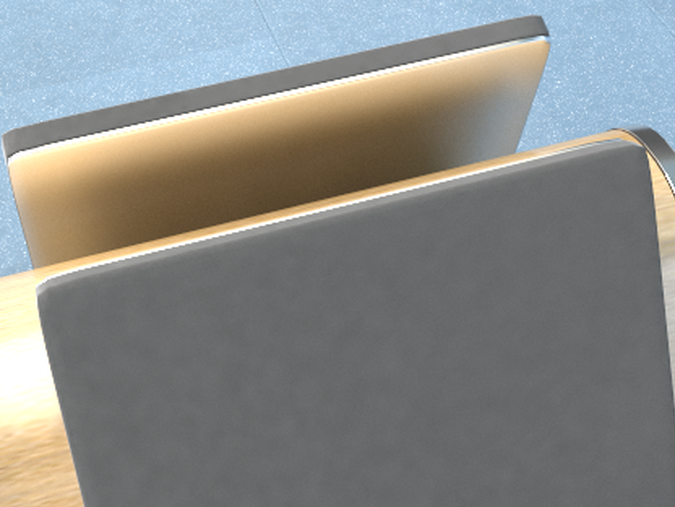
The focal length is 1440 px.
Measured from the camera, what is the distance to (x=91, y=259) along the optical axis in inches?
49.1

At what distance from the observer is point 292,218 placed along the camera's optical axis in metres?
1.10

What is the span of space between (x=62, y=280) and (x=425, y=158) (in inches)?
18.3

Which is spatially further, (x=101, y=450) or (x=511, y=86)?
(x=511, y=86)

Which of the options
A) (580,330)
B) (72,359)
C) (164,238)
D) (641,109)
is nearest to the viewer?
(72,359)

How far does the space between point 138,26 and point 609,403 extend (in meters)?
1.92

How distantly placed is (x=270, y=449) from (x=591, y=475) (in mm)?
282

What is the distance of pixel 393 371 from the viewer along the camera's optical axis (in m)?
1.14

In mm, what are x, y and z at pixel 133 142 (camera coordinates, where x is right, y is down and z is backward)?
(-172, -94, -1215)

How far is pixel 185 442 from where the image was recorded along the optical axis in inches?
43.8

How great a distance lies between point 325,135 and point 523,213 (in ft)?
0.82

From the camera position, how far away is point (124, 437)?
110 cm

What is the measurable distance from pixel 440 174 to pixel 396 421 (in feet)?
0.85

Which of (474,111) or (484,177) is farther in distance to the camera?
(474,111)

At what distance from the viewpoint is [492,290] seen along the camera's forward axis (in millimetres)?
1140

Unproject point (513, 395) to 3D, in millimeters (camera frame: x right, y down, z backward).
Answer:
(143, 115, -1175)

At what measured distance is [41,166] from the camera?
121 centimetres

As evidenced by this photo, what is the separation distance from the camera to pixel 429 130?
1358 mm

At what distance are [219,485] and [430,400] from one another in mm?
179

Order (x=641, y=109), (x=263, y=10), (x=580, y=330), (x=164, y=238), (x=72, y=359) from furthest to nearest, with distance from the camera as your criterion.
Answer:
(x=263, y=10) > (x=641, y=109) > (x=164, y=238) > (x=580, y=330) > (x=72, y=359)

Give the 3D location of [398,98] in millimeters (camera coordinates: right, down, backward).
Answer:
(55, -139, -1285)

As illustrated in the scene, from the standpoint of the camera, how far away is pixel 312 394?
113 centimetres

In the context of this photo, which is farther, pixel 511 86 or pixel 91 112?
pixel 511 86
